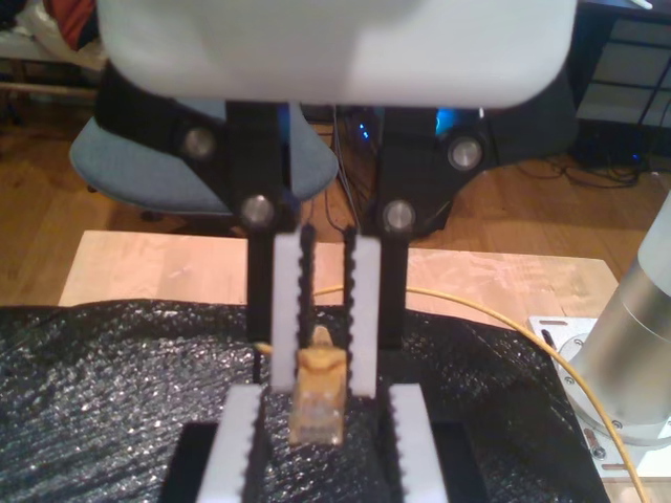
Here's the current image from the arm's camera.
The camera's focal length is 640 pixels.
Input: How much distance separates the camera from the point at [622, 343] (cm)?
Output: About 54.0 centimetres.
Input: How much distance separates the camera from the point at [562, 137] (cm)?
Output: About 13.5 centimetres.
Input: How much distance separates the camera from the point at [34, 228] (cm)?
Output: About 171.7 centimetres.
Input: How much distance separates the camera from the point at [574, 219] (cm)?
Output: About 209.5 centimetres.
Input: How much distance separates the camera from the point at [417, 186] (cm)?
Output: About 14.0 centimetres.
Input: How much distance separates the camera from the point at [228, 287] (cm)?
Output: About 64.4 centimetres.
